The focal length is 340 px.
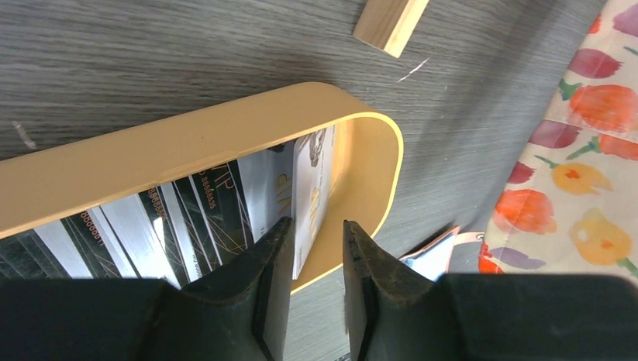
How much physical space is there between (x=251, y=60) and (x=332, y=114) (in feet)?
0.14

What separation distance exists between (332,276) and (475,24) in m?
0.22

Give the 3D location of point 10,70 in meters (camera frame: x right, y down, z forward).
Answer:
(-0.092, -0.033, 0.100)

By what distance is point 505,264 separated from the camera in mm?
216

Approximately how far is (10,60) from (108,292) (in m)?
0.11

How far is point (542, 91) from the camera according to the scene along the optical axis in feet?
1.06

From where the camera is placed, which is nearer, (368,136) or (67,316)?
(67,316)

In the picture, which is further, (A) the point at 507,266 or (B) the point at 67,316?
(A) the point at 507,266

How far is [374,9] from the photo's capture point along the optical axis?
0.497 ft

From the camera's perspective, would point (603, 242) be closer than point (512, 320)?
No

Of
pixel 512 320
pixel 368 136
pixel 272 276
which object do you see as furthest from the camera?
pixel 368 136

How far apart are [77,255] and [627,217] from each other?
25.9 cm

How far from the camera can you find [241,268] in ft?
0.28

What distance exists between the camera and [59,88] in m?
0.11

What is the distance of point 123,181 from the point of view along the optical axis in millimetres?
96

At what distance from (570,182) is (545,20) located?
14.3 cm

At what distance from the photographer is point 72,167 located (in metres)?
0.10

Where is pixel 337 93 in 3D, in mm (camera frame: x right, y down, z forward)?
(8, -38, 145)

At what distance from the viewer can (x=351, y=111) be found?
0.13 metres

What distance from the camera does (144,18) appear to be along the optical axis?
11.1cm

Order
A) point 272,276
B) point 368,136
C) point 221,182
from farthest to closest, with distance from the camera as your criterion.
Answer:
point 368,136 > point 221,182 > point 272,276

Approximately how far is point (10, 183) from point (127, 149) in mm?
32

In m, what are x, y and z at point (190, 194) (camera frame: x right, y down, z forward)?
(-0.053, 0.006, 0.139)
